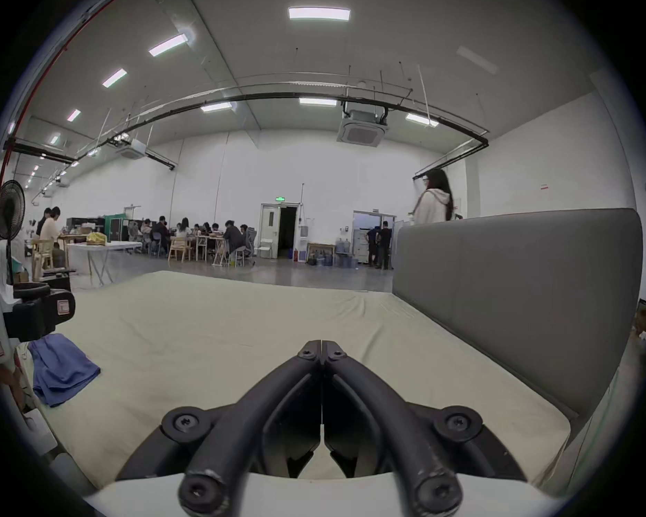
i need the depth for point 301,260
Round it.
712 centimetres
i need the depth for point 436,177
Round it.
143 centimetres
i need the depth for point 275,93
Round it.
293 centimetres
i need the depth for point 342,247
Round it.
693 centimetres
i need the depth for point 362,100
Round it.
298 centimetres
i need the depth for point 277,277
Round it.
447 centimetres
